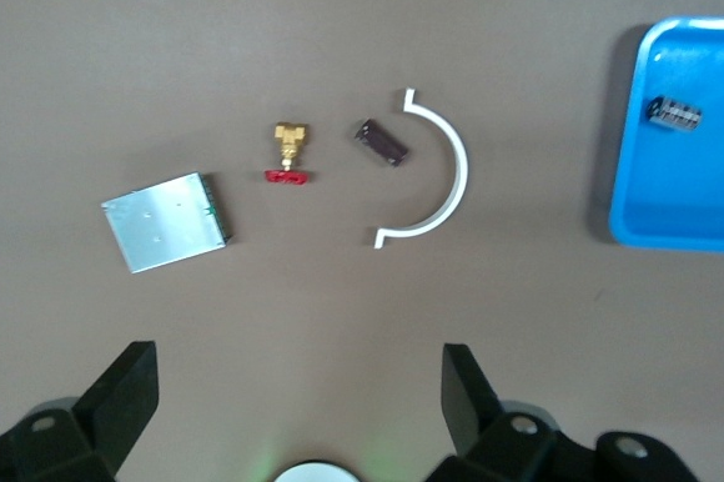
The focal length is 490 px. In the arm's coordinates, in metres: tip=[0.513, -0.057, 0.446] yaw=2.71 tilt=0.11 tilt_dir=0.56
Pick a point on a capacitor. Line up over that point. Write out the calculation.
Capacitor: at (381, 142)
Going straight down, the gripper lands at: (343, 172)
Offset right in the image ≈ 0.046 m
Offset up in the image ≈ 0.039 m
Image right, in the arm's axes = (cos(yaw), sin(yaw)) = (cos(2.71), sin(2.71)) = (-0.908, 0.418)
Image up, in the arm's axes = (-sin(yaw), cos(yaw)) = (-0.418, -0.908)
Move = offset right × image right + offset up × image up = 0.046 × (-0.908, 0.418) + 0.039 × (-0.418, -0.908) = (-0.058, -0.016) m
Goal = tip + move = (0.513, -0.057) + (-0.058, -0.016) = (0.455, -0.073) m
Distance to move = √((-0.058)² + (-0.016)²) = 0.060 m
Lined up before the move (within 0.02 m)? 0.060 ≥ 0.02, so no
